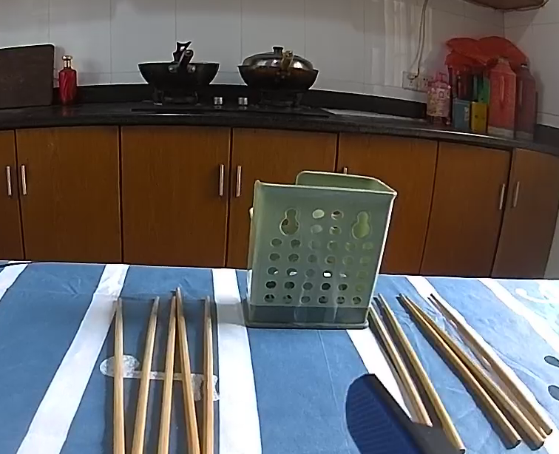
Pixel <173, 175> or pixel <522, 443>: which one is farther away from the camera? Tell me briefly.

Pixel <173, 175> sits farther back.

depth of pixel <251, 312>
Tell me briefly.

I'd say 0.44 metres.

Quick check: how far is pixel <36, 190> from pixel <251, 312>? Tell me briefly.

Straight line: 1.32 metres.

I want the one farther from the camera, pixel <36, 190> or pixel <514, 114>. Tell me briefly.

It would be pixel <514, 114>.

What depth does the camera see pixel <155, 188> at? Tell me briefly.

That's 1.53 metres.

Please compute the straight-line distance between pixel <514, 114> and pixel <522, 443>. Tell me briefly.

Close to 1.97 metres.

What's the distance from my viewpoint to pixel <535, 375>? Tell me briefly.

It's roughly 0.40 metres from the lens.

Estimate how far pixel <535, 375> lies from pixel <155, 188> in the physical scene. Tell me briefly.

Around 1.36 metres, point to point.

